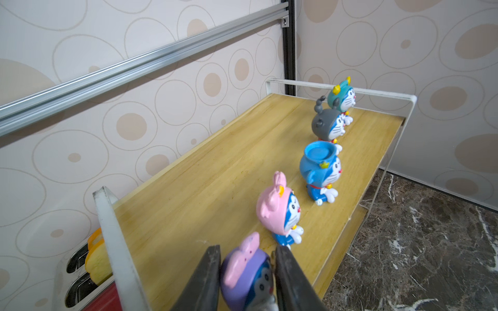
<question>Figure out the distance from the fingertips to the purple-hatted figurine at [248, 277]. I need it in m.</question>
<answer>0.018 m.</answer>
